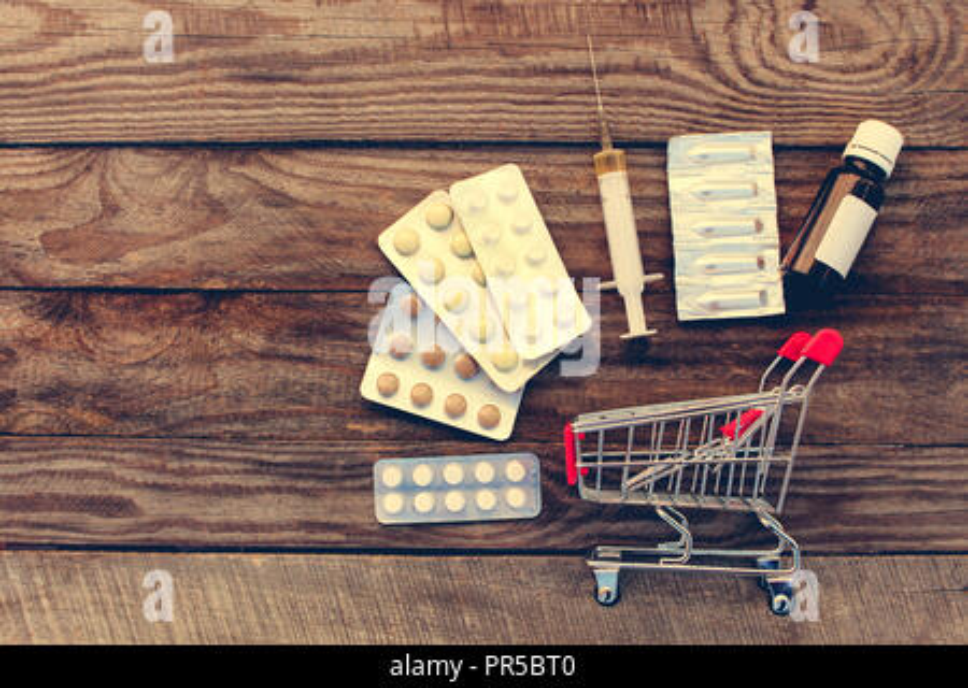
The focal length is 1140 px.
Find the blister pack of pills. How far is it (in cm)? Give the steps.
Pixel: (454, 287)
Edge pixels: (407, 213), (519, 388)
Span in pixels = √((519 - 407)² + (388 - 213)²) = 208 px
Actual span ≈ 9.3 cm
Depth = focal length · actual span / span in pixels = 1140 · 9.3 / 208 = 51.0 cm
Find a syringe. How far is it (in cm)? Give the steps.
Pixel: (620, 222)
Edge pixels: (588, 35), (639, 336)
Span in pixels = √((639 - 588)² + (336 - 35)²) = 305 px
Actual span ≈ 13.6 cm
Depth = focal length · actual span / span in pixels = 1140 · 13.6 / 305 = 50.8 cm
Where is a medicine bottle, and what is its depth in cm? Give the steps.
Pixel: (840, 216)
Edge pixels: (794, 308), (887, 125)
Span in pixels = √((887 - 794)² + (308 - 125)²) = 205 px
Actual span ≈ 9.0 cm
Depth = focal length · actual span / span in pixels = 1140 · 9.0 / 205 = 50.0 cm
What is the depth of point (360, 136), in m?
0.516
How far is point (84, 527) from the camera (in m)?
0.520
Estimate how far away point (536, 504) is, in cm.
51.8
